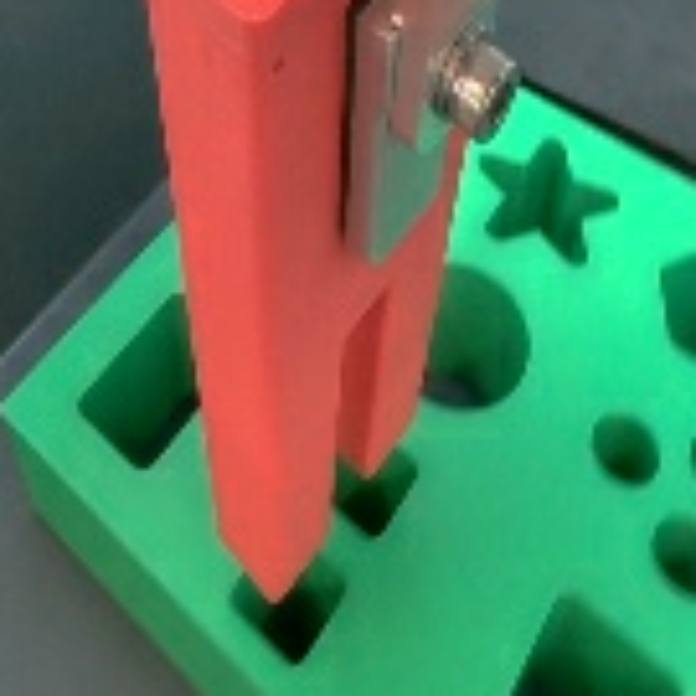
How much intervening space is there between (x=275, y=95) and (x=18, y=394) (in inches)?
7.72

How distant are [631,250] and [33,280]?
0.248m

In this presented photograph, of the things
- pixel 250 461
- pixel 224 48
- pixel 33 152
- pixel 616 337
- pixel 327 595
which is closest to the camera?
pixel 224 48

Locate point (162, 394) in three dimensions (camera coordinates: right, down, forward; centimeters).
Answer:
(-7.3, 1.4, 31.3)

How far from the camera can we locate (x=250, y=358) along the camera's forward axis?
0.472 feet

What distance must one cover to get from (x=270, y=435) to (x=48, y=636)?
16.3 cm

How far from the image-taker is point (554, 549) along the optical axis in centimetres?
25.3

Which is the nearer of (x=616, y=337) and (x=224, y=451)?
(x=224, y=451)

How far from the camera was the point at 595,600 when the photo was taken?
0.245m

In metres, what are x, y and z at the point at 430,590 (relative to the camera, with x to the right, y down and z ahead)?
(0.024, 0.054, 0.244)

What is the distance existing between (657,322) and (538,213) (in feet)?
0.257

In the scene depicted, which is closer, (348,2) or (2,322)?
(348,2)

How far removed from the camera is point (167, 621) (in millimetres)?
255

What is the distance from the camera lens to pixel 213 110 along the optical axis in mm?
111

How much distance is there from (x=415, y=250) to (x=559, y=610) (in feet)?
0.393

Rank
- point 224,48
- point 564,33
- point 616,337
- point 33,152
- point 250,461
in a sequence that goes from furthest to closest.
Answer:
point 564,33, point 33,152, point 616,337, point 250,461, point 224,48

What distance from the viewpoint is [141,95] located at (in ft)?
1.221

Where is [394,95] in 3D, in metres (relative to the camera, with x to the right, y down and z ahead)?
(0.007, -0.028, 0.117)

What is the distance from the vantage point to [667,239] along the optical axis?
32.0 centimetres

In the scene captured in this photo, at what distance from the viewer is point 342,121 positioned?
0.407 ft

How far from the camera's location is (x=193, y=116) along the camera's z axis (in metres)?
0.115

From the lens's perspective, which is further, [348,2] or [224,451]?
[224,451]

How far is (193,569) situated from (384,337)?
3.70 inches
